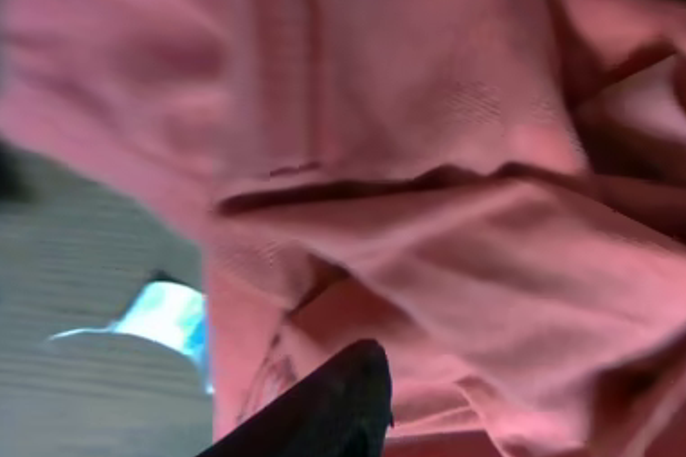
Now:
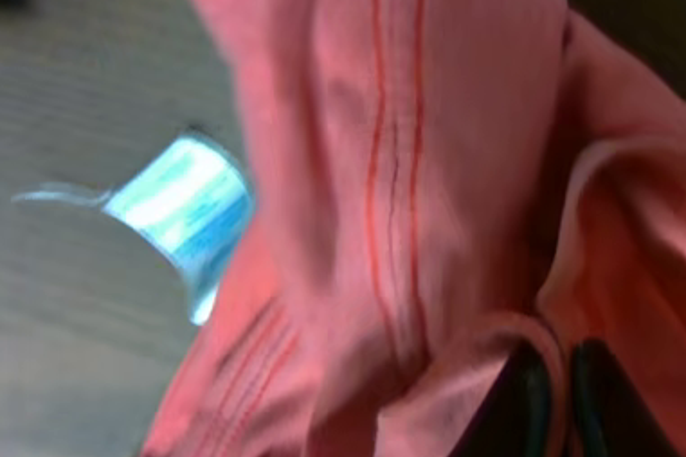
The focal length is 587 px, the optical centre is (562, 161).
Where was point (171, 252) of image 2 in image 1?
[177, 347]
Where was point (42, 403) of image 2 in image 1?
[125, 449]
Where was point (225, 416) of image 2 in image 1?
hidden
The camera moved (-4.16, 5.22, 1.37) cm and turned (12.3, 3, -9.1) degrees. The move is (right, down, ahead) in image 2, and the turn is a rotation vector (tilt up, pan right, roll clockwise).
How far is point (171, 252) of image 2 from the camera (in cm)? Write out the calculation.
Same point in image 1: (177, 347)
Lens distortion: small
With the camera's turn undone = (177, 347) rotated by (-12.3, -3, 9.1) degrees = (55, 431)
Parallax in y = 431 - 252 = 179 px
Pixels from centre = 431 - 161 = 270 px
Depth = (focal length × move down - pixels from centre × move ahead) / parallax = (587 × 5.22 - 270 × 1.37) / 179 = (3064.14 - 369.9) / 179 = 2694.24 / 179 = 15.1 cm
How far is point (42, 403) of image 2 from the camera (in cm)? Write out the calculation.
Same point in image 1: (125, 449)
Lens distortion: too large to triangulate
Estimated depth ≈ 16.9 cm
